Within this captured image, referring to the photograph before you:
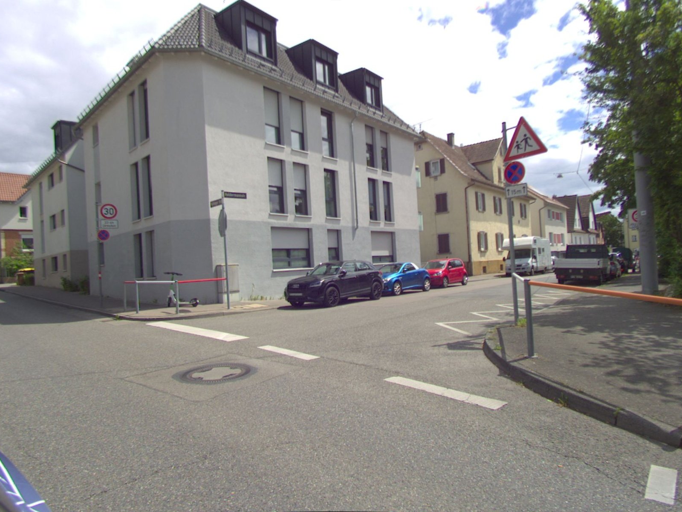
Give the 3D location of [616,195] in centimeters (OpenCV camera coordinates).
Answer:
(1506, -322, 2333)

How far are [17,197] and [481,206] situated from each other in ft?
152

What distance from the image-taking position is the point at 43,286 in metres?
32.1

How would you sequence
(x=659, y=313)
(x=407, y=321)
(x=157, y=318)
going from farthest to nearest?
(x=157, y=318)
(x=407, y=321)
(x=659, y=313)

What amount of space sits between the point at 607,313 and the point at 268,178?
43.0 ft

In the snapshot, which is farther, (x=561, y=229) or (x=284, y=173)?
(x=561, y=229)

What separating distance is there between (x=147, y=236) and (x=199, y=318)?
613cm

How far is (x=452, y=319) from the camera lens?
32.4 ft

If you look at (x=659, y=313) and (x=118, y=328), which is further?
(x=118, y=328)

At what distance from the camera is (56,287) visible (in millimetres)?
29080

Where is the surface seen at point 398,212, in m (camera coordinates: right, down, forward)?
(3.40, -2.49, 25.16)

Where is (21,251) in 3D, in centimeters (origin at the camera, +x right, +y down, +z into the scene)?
(-3325, -50, 4406)

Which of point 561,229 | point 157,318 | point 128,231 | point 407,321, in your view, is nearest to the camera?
point 407,321

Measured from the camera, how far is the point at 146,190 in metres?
16.8

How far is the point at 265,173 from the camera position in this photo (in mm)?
17222

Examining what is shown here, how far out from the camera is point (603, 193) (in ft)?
82.3

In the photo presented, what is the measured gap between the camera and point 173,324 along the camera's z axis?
38.2 feet

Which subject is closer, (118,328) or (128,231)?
(118,328)

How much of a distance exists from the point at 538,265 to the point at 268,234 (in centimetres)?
2411

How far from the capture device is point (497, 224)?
126 ft

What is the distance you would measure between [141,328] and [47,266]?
83.7 ft

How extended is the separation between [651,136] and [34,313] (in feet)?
66.6

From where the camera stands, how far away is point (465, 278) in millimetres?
23037
